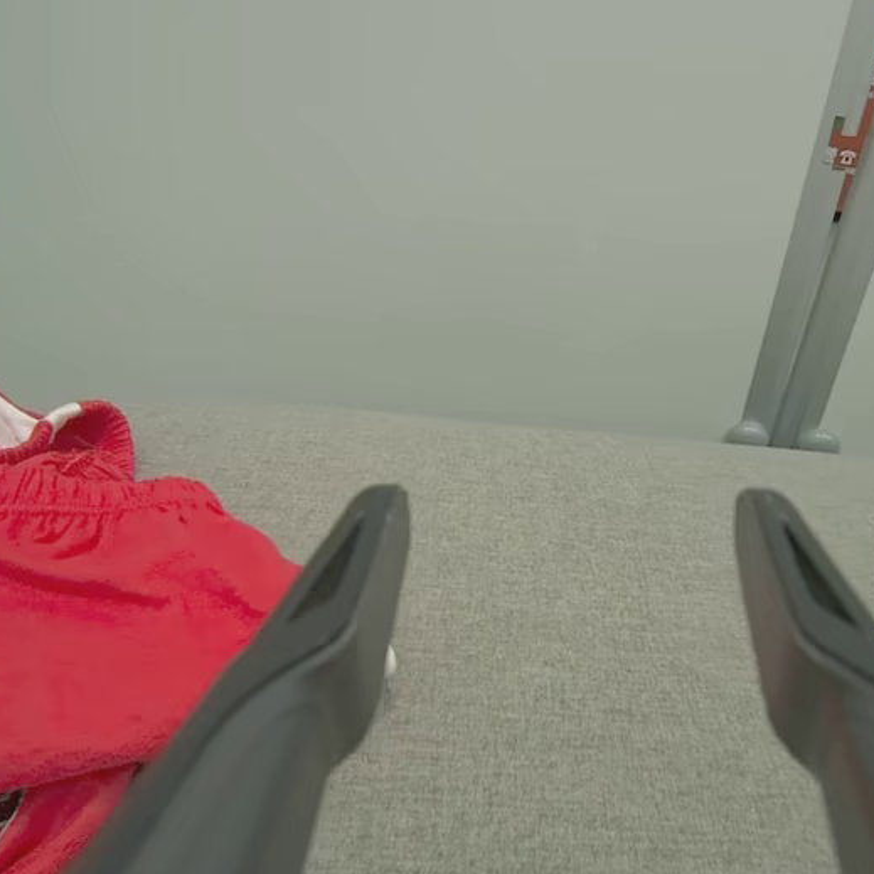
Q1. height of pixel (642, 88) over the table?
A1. About 11.7 centimetres.

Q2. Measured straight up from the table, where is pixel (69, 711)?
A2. About 2.8 centimetres.

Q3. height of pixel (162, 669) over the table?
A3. About 3.0 centimetres.

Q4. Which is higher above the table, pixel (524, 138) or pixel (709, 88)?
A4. Pixel (709, 88).

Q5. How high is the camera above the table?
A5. About 19.3 centimetres.

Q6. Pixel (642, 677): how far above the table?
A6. About 0.0 centimetres.

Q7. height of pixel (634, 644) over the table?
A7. About 0.0 centimetres.

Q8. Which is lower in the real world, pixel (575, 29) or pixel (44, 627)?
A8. Pixel (44, 627).

